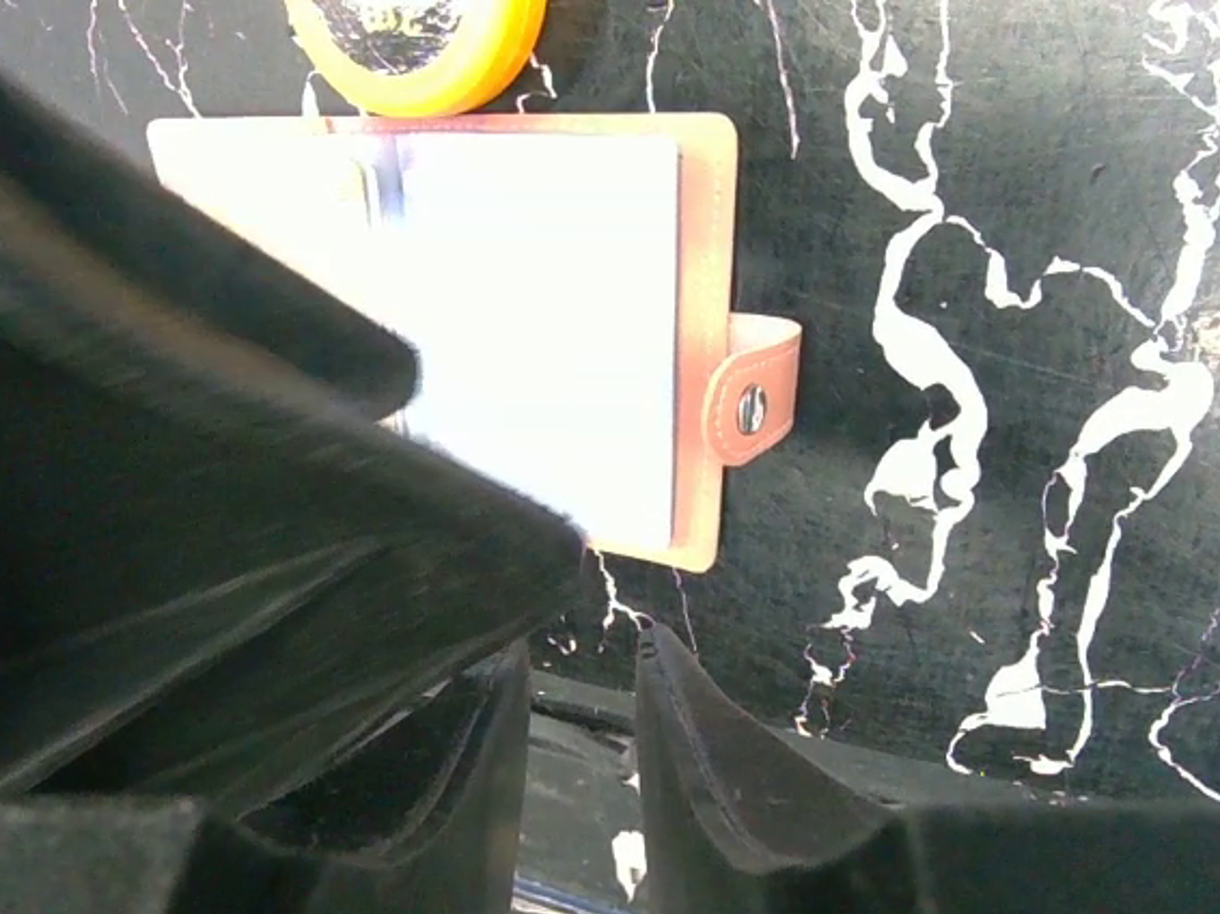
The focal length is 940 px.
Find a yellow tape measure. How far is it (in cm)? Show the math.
Pixel: (414, 54)
Opposite edges: (311, 58), (527, 58)
Span in the image = 527 - 311 = 216 px
True span ≈ 4.7 cm
Distance = focal length · true span / span in the image = 940 · 4.7 / 216 = 20.5 cm
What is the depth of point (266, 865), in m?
0.051
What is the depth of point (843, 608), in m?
0.229
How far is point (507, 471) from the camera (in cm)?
24.3
